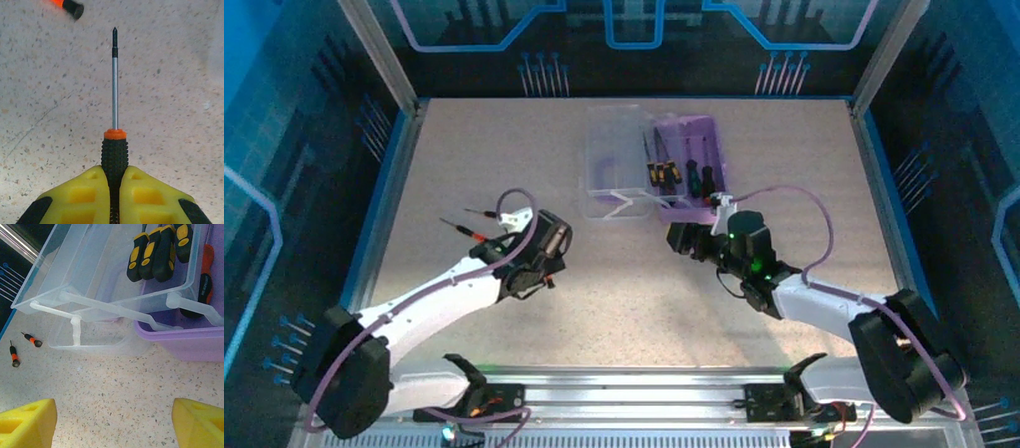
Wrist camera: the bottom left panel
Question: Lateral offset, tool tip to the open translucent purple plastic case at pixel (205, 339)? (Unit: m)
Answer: right by 0.064 m

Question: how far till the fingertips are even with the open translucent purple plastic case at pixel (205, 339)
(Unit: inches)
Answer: around 1.9 in

